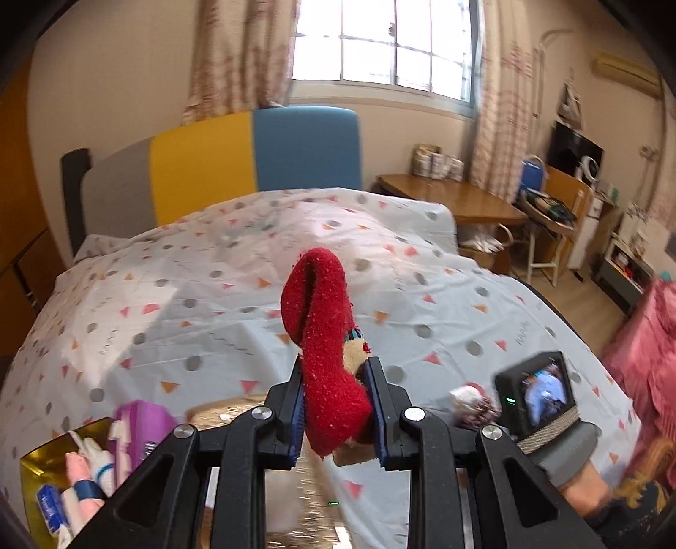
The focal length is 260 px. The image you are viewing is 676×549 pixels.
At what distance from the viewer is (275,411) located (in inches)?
3.00

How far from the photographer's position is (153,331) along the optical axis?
0.397 meters

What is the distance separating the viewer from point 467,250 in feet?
3.002

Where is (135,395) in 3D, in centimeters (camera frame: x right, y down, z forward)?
(-31.1, 15.7, 29.1)

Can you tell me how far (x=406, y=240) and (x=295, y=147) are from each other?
506 millimetres

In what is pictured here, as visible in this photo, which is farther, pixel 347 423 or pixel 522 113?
pixel 522 113

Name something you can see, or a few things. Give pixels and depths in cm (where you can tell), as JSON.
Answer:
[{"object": "red sock", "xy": [328, 338], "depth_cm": 9.7}, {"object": "patterned sheet", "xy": [211, 296], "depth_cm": 50.2}, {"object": "gold box", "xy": [38, 469]}]

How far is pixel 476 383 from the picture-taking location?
338 mm

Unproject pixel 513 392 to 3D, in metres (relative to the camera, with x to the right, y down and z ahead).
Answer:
(0.150, 0.082, 0.169)

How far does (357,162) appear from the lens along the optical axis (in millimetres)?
851

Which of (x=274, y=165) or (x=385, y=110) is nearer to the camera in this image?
(x=274, y=165)

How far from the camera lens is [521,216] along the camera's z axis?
877mm

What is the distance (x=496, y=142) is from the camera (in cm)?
99.1

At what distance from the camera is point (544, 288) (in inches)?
53.59

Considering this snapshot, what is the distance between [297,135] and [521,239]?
1.618m

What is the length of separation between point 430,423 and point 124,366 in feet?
1.575

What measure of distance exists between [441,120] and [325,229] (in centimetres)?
110.2

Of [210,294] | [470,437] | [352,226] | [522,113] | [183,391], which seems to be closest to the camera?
[470,437]
